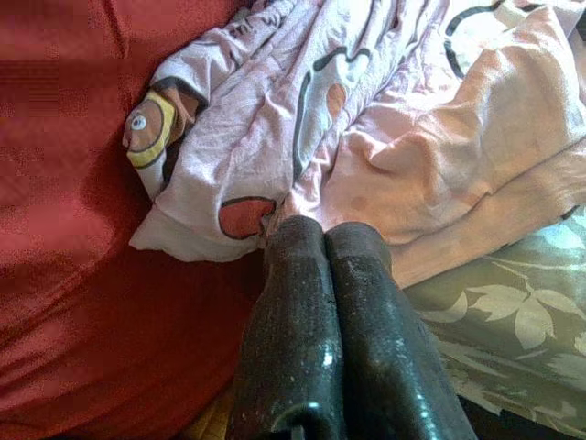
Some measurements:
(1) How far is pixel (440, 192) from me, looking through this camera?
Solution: ~29.8 cm
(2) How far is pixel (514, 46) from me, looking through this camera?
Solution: ~28.2 cm
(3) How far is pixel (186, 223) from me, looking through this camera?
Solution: ~33.2 cm
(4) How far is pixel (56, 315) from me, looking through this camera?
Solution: ~32.2 cm
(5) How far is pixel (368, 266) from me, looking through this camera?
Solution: ~7.0 cm
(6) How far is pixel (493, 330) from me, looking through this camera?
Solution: ~33.1 cm
